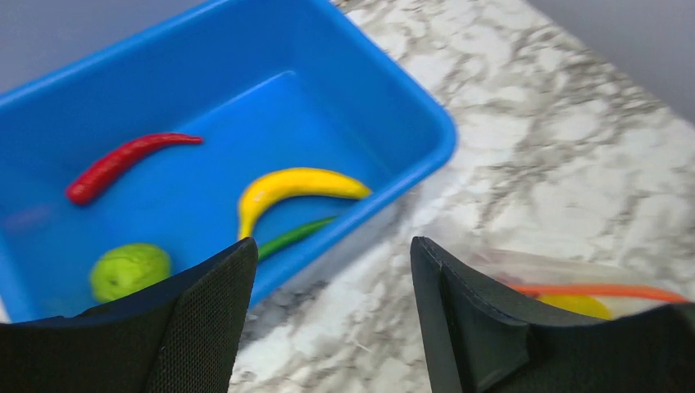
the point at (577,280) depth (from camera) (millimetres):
419
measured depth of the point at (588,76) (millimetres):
544
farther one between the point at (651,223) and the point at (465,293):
point at (651,223)
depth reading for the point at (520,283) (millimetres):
414
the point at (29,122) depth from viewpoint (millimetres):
351
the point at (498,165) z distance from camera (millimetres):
473
